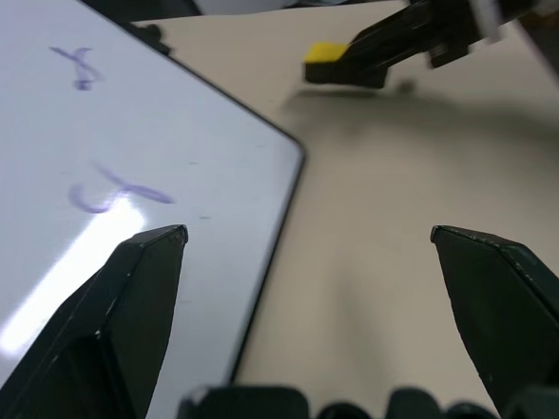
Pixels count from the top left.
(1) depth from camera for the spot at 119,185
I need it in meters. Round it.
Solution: 0.16 m
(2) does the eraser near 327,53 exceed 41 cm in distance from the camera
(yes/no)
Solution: no
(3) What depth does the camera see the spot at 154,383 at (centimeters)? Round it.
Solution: 8 cm
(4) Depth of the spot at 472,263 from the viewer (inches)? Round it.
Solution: 3 in
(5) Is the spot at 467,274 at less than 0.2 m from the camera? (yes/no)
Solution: yes
